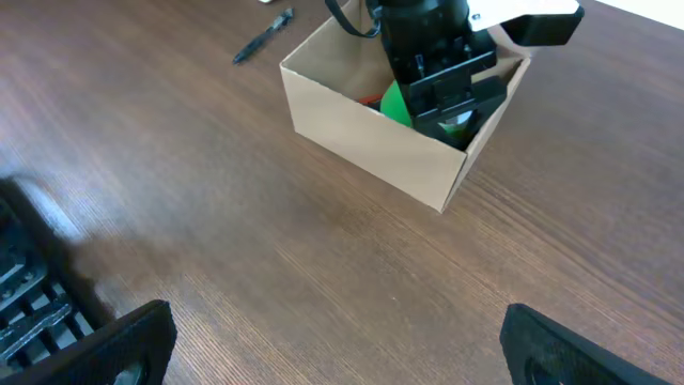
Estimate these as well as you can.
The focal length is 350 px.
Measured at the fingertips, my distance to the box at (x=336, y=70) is 14.2 in.
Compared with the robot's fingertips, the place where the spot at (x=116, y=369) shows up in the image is lower.
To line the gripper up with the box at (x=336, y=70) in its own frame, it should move 0.2 in to the left and 1.2 in up.
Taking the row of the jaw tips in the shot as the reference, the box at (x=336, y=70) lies above it.
